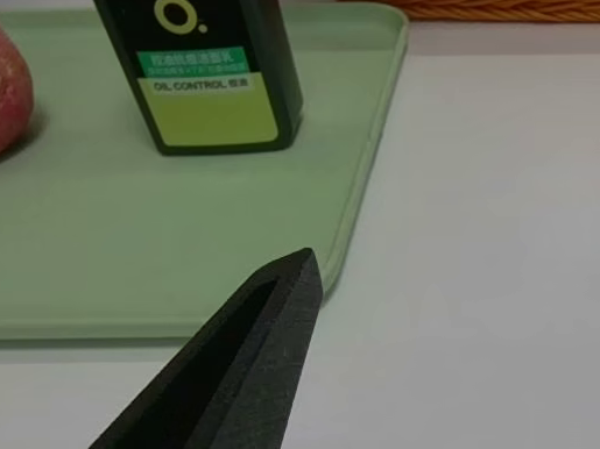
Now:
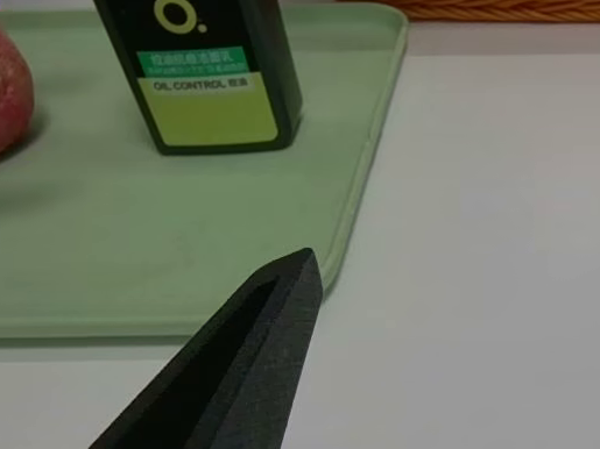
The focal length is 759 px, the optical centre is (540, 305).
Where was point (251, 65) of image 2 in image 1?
[251, 66]
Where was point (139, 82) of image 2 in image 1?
[139, 82]
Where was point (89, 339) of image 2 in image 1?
[89, 339]
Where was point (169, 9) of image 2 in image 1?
[170, 10]
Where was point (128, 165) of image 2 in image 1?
[128, 166]
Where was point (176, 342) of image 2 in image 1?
[175, 343]
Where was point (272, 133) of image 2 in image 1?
[272, 133]
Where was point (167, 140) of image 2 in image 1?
[167, 140]
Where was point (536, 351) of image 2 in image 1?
[538, 353]
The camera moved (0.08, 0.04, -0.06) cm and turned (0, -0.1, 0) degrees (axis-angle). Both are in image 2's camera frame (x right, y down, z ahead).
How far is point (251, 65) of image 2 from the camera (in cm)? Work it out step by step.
In image 1: (251, 66)
Lens distortion: small
Corrected for the turn = (251, 66) rotated by (0, 0.1, 0) degrees = (253, 66)
Disparity in x = 253 - 251 = 2 px, too small to triangulate
Estimated depth ~ 31.2 cm
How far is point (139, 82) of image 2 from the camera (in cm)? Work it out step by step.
In image 1: (139, 82)
Lens distortion: small
Corrected for the turn = (139, 82) rotated by (0, 0.1, 0) degrees = (141, 82)
Disparity in x = 141 - 139 = 2 px, too small to triangulate
Estimated depth ~ 31.4 cm
